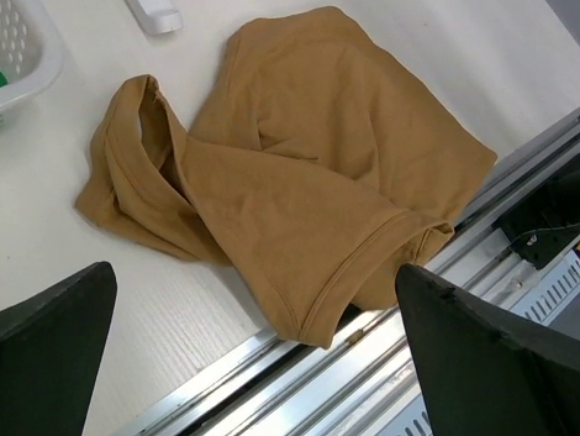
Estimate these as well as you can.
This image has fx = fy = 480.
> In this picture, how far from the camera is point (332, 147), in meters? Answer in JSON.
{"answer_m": 0.476}
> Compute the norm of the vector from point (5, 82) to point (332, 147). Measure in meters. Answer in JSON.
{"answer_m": 0.289}
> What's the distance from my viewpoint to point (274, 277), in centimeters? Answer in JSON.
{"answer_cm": 38.9}
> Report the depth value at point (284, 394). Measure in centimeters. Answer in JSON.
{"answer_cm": 39.5}
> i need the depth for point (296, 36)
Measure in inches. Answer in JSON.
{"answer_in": 19.3}
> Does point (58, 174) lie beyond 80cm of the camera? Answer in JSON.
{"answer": false}
